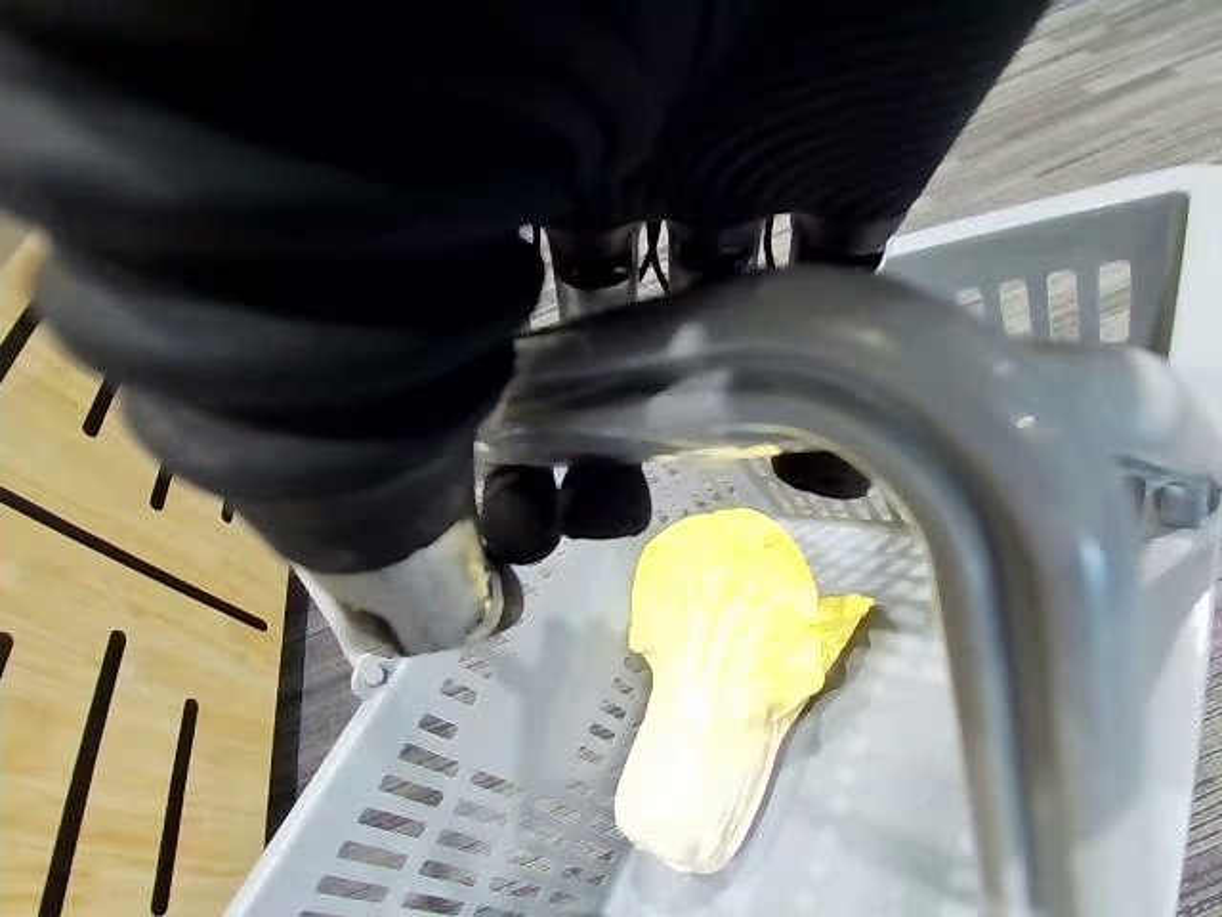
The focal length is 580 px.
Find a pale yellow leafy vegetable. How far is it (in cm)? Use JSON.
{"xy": [736, 669], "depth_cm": 30.5}
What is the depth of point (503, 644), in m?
0.271
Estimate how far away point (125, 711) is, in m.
0.539
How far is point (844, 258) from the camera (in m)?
0.096
